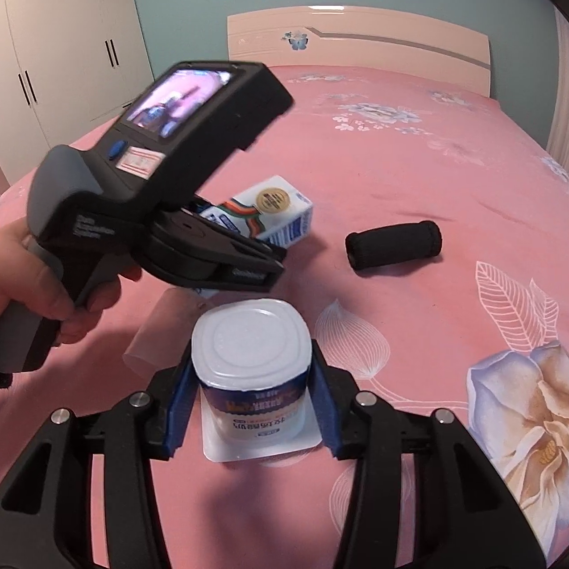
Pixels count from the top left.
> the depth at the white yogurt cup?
9.8 cm
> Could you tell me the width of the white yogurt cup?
4.1 cm
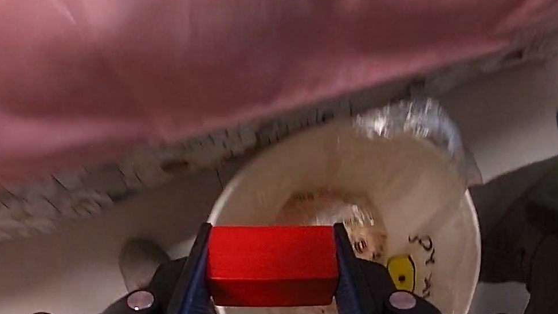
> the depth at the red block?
9.9 cm
